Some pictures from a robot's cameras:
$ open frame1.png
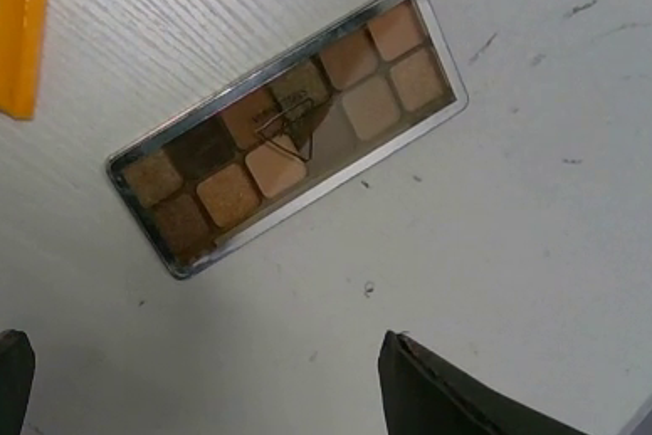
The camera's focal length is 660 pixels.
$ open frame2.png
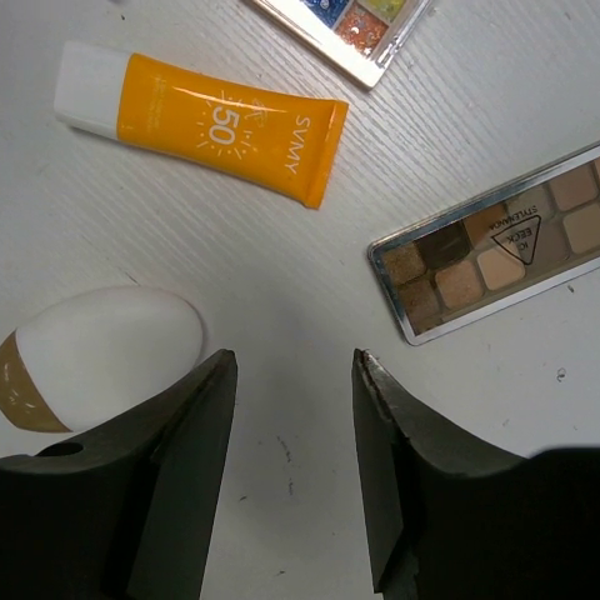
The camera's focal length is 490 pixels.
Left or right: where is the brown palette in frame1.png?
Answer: Left.
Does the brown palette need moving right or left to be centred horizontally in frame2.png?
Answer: Left.
